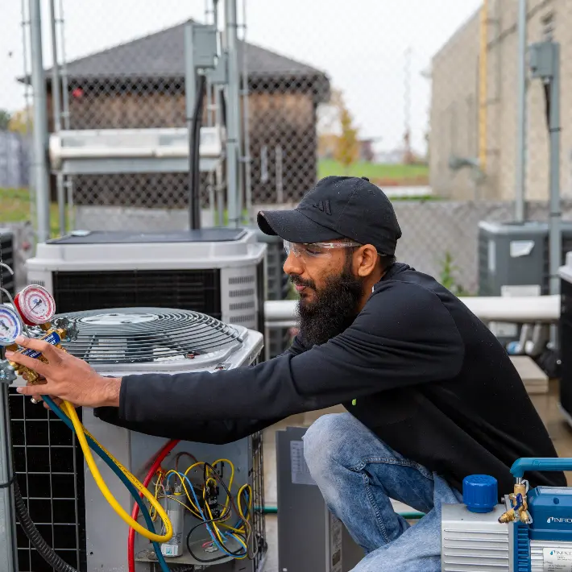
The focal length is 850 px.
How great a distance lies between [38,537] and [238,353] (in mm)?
725

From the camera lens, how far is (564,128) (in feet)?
30.8

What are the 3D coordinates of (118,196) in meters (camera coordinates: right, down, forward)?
(-3.03, -1.61, 15.30)

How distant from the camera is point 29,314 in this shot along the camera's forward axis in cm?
196

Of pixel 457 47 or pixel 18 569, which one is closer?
pixel 18 569

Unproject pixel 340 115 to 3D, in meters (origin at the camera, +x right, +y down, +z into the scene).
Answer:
(0.88, -2.77, 13.80)

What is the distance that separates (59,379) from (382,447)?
3.07ft

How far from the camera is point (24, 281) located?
8086 millimetres

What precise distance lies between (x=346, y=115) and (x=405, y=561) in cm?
1138

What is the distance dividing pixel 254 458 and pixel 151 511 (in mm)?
497

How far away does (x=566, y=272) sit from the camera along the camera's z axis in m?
4.16

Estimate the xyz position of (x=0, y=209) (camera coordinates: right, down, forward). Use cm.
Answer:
(-386, -104, 1145)

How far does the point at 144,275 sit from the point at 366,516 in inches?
59.6

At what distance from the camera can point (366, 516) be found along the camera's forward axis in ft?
7.84

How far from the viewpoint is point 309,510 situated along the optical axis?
2666mm

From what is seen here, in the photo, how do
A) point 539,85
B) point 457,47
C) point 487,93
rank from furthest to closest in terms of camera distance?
point 457,47 > point 487,93 > point 539,85

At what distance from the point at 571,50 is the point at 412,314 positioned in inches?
306

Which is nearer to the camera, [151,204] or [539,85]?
[539,85]

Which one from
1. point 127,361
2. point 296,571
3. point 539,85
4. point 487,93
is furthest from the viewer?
point 487,93

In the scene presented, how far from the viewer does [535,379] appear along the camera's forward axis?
497 centimetres

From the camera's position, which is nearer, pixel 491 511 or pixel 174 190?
pixel 491 511

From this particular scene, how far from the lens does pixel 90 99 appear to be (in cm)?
1538

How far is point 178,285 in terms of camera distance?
349cm
